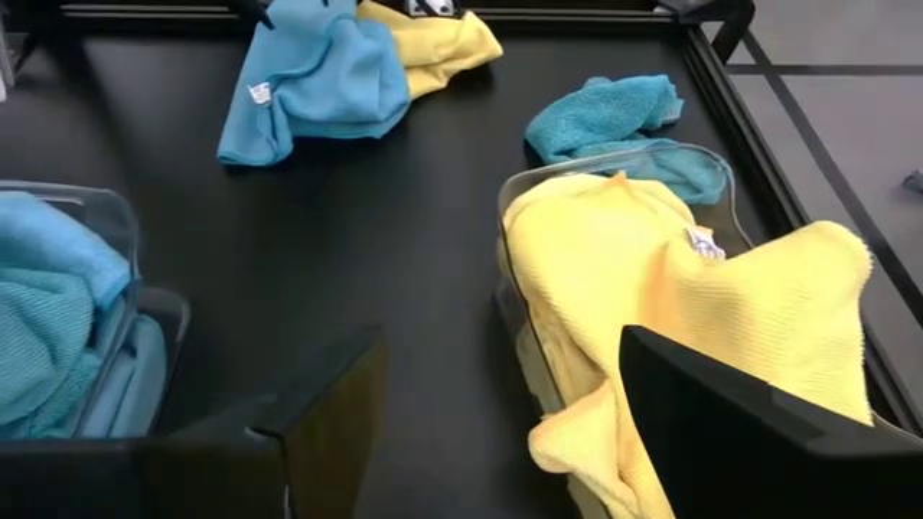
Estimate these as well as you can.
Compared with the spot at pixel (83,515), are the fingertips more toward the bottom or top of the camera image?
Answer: The fingertips are nearer the top of the camera image than the spot at pixel (83,515).
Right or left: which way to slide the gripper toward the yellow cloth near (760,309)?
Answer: For alignment with the yellow cloth near (760,309), the direction of travel is right.
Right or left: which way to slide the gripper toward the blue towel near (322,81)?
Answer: For alignment with the blue towel near (322,81), the direction of travel is left.
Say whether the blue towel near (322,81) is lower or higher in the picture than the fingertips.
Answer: In the picture, the blue towel near (322,81) appears higher than the fingertips.
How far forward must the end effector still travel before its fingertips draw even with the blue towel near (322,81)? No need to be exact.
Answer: Along where the gripper points, the separation between its tips and the blue towel near (322,81) is 14 in.
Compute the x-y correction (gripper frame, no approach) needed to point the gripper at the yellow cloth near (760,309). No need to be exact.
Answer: To center the yellow cloth near (760,309) on the tool axis, the gripper moves 4 in right and 1 in down.
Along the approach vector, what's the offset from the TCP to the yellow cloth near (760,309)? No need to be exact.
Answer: Along the tool axis, the yellow cloth near (760,309) sits beyond the tool tip by 3 in.
